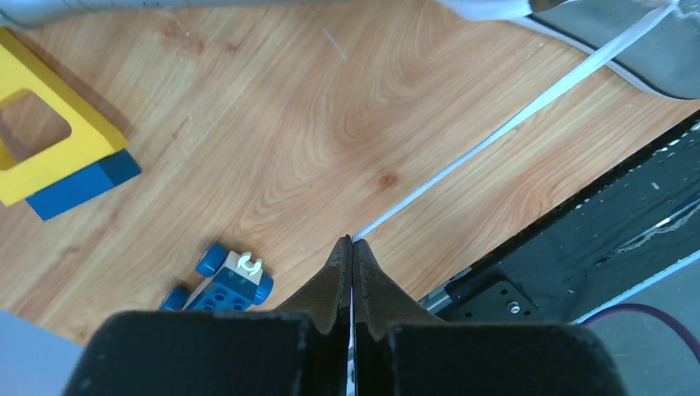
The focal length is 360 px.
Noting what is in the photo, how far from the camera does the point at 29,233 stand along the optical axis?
29.1cm

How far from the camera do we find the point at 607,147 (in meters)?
0.266

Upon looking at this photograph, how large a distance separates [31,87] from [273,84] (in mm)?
141

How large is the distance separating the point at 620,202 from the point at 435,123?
174 mm

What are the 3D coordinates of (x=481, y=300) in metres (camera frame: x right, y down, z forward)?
(0.118, 0.094, 0.337)

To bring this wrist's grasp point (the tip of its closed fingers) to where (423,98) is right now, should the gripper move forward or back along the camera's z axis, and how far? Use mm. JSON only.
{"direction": "forward", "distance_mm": 95}

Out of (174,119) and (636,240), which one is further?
(636,240)

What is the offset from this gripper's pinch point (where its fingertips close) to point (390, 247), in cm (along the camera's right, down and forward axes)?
(3.1, 2.2, 15.8)

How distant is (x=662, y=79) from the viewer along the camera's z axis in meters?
0.236

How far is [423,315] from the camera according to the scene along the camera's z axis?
2.95 inches

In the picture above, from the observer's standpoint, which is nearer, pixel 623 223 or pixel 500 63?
pixel 500 63

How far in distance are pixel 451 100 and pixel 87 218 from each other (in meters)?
0.297

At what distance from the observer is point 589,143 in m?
0.264

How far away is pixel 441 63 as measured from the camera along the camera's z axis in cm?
23.3

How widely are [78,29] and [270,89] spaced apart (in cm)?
12.0

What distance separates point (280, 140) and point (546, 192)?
0.212m

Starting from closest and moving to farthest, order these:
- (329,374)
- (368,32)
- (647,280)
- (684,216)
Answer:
(329,374) → (368,32) → (684,216) → (647,280)

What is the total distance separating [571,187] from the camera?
28.2 centimetres

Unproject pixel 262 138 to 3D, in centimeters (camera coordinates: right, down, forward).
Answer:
(-6.7, -4.5, 25.5)

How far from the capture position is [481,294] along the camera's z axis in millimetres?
333

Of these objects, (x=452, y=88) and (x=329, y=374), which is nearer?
(x=329, y=374)

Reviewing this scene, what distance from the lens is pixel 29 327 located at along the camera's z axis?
0.345m

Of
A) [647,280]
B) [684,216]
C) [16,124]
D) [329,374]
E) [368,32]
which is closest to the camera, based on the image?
[329,374]

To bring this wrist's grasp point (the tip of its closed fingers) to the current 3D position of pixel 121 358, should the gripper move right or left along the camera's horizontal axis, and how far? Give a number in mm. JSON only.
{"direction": "left", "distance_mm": 20}

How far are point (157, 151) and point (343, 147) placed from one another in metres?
0.136

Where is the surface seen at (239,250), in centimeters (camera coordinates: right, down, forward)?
(-10.0, 4.2, 30.5)

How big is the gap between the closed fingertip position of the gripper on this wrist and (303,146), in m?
0.130
